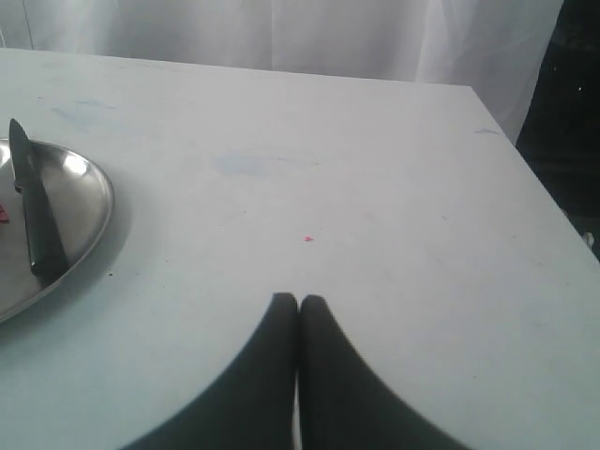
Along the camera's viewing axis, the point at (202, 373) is 0.294 m out.
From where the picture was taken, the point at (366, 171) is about 0.504 m away.
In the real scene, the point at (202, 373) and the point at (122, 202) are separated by 0.205 m, point to point.
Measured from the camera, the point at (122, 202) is 0.434 m away.
